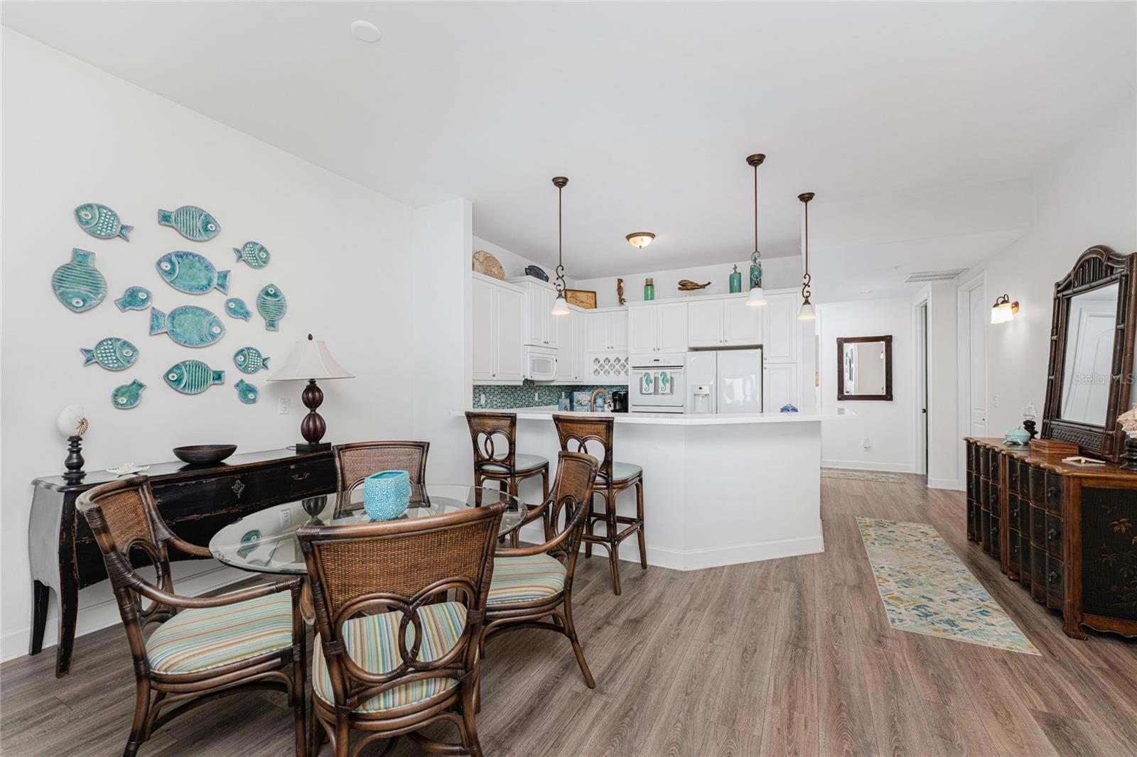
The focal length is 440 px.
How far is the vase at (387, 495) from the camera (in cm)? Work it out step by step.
Opposite edges: (387, 470), (387, 520)
Real size: about 22.3 cm
Size in the image = 520 - 470 = 50 px
Depth = focal length * real size / size in the image = 440 * 22.3 / 50 = 196.2 cm
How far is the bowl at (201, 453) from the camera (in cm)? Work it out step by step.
Opposite edges: (172, 450), (237, 448)
Real size: about 39.4 cm
Size in the image = sqrt((237 - 172)^2 + (450 - 448)^2) = 65 px
Depth = focal length * real size / size in the image = 440 * 39.4 / 65 = 266.7 cm
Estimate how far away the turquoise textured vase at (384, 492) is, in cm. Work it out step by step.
Opposite edges: (387, 470), (387, 520)
Real size: about 22.3 cm
Size in the image = 520 - 470 = 50 px
Depth = focal length * real size / size in the image = 440 * 22.3 / 50 = 196.2 cm
